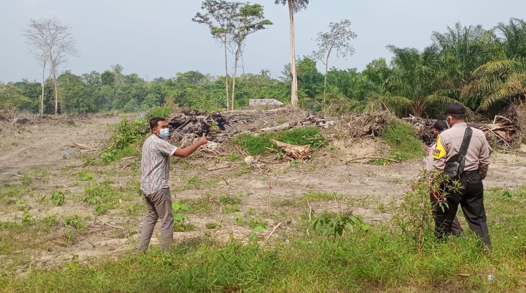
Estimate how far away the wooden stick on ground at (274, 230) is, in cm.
520.5
